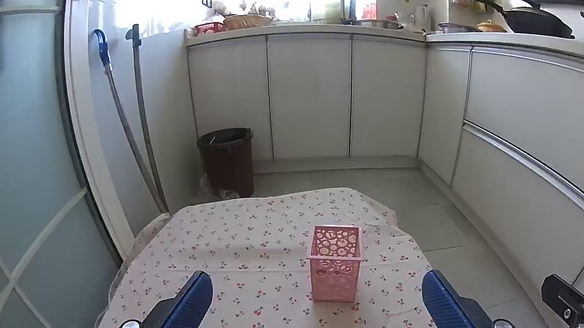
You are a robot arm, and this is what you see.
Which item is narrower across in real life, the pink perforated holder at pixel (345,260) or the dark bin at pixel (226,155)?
The pink perforated holder.
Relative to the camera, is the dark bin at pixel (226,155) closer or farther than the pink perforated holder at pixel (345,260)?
Farther.
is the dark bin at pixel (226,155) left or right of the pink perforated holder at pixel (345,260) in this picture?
Left.
